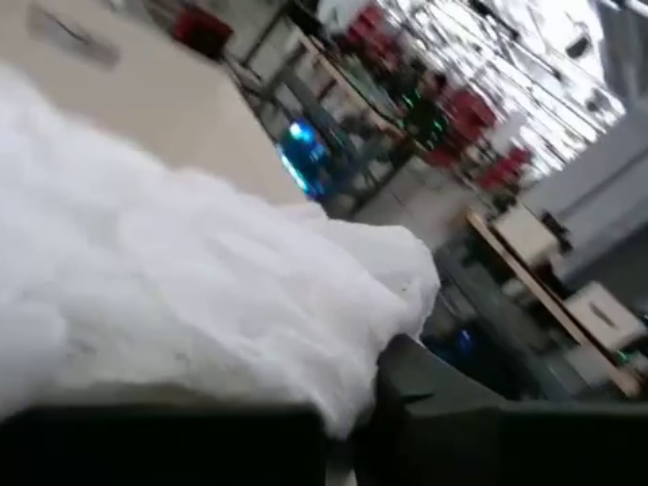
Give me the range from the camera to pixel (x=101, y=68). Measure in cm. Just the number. 39.9
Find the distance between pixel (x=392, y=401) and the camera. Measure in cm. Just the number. 6.2
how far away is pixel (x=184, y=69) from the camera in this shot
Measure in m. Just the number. 0.454
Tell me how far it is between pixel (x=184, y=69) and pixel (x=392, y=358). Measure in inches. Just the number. 18.2
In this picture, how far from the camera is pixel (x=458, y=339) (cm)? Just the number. 269.8
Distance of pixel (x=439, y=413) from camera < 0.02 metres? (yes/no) no
